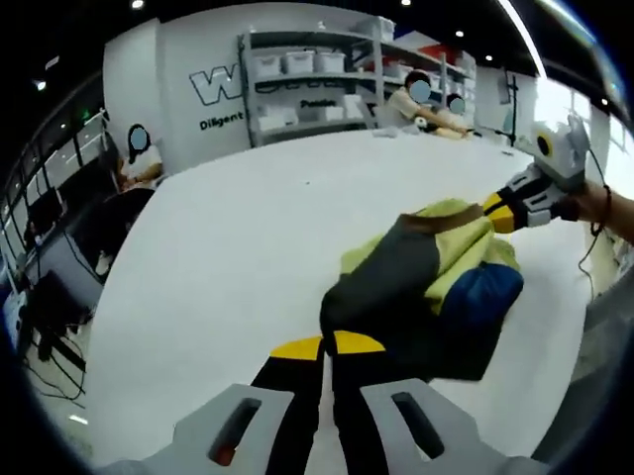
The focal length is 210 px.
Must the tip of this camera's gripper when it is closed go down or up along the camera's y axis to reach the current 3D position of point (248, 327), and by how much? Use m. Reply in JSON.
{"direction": "down", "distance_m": 0.041}

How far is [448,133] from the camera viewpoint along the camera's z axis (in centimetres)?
101.1

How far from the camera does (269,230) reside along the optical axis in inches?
12.87

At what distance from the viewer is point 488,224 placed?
0.506ft

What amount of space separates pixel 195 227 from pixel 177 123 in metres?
2.331

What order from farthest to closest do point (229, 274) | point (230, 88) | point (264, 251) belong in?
point (230, 88), point (264, 251), point (229, 274)

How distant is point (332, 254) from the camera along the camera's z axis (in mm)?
269

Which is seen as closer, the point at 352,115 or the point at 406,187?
the point at 406,187

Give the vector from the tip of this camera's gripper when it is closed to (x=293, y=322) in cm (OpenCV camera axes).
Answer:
(-2.4, 3.3, 7.0)

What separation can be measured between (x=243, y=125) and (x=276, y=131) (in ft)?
2.222

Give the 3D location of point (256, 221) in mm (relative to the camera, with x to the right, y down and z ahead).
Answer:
(-113, -27, 352)

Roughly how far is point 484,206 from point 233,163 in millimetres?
778

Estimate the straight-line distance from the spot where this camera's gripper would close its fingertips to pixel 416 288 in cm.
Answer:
7.6

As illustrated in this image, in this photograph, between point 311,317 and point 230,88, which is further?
point 230,88

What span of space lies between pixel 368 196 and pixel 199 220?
1.121 feet

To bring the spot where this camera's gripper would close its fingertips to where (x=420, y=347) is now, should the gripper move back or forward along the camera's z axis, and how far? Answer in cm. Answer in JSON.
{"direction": "forward", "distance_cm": 2.5}

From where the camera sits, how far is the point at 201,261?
0.276 m

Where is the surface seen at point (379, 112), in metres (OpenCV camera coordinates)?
(0.391, -0.830, 1.191)

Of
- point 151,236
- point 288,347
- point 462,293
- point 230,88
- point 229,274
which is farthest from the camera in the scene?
point 230,88

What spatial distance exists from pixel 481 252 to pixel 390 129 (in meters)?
0.956

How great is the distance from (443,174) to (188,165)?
8.338 ft

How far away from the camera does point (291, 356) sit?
0.261 feet

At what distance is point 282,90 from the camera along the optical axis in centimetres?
213.7

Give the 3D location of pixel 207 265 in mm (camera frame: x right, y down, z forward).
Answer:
(-162, 41, 268)

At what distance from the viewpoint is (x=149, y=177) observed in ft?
4.291

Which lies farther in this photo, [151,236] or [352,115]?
[352,115]

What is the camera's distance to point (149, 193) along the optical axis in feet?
4.255
